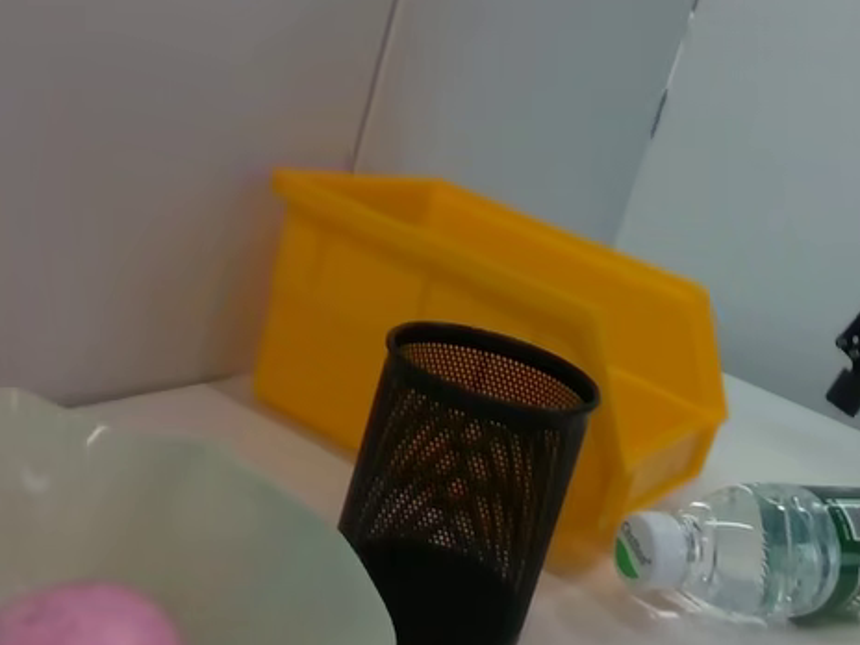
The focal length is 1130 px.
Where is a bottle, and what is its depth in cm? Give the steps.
Pixel: (792, 549)
Endpoints: (775, 622), (782, 485)
Size in the image = sqrt((782 - 775)^2 + (622 - 485)^2) = 137 px
Actual size ≈ 6.1 cm
Distance from the camera = focal length * actual size / size in the image = 1130 * 6.1 / 137 = 50.3 cm
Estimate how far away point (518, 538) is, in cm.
40.5
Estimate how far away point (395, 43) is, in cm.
62.0
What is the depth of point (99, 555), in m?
0.370
